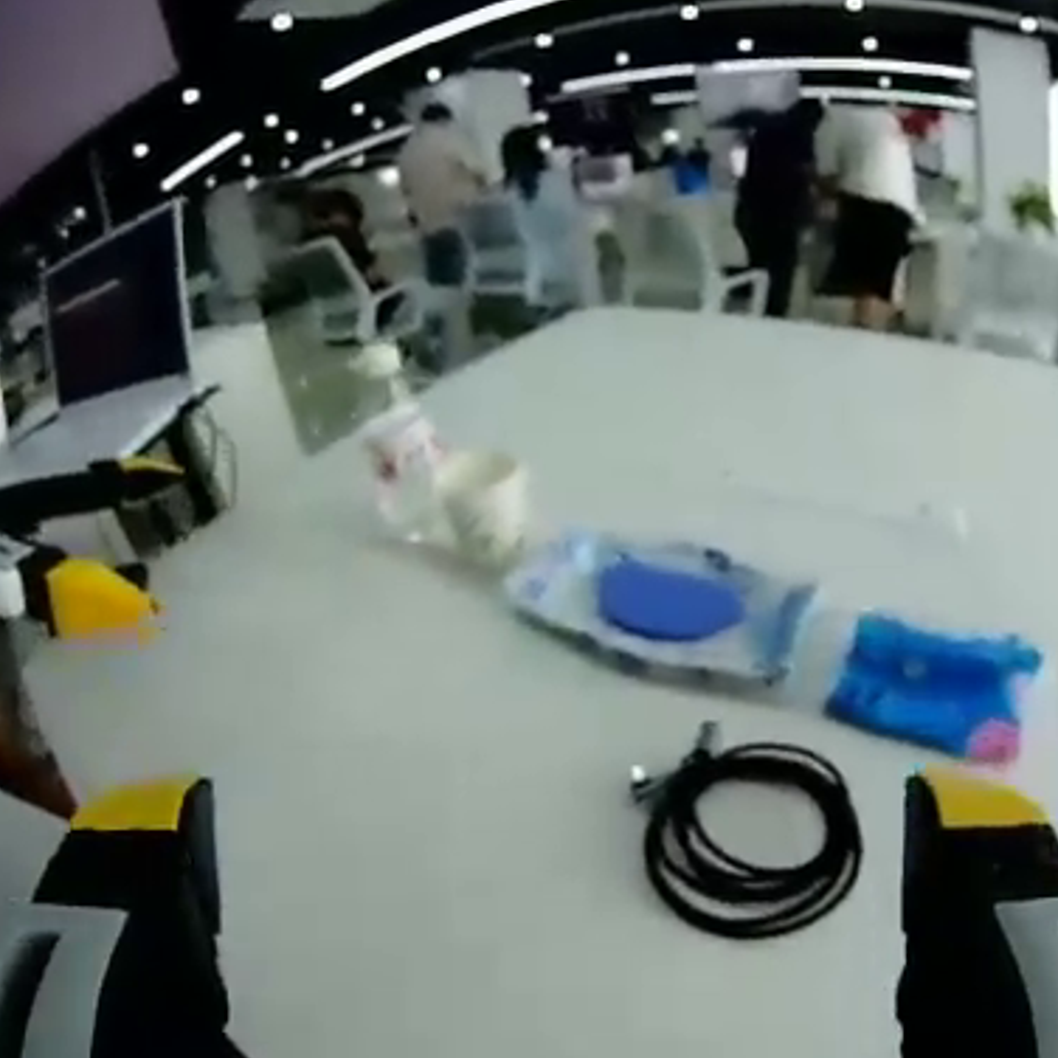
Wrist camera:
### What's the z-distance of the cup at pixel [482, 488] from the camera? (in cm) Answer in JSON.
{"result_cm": 48.3}

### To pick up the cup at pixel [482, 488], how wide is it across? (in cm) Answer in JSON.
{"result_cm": 6.3}

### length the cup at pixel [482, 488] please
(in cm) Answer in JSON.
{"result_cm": 9.0}

